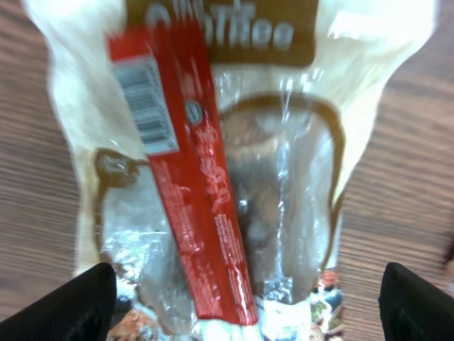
**Question:** Give me the longest visible dimension of the barcode. In inches, please.
**Answer:** Approximately 1.3in.

**Question:** Between the red stick pack at (158, 56) and the barcode at (136, 71), how far is it? In inches, please.
**Answer:** Around 0.4in, point to point.

**Question:** Give me the width of the barcode, please. In inches, please.
**Answer:** Around 0.5in across.

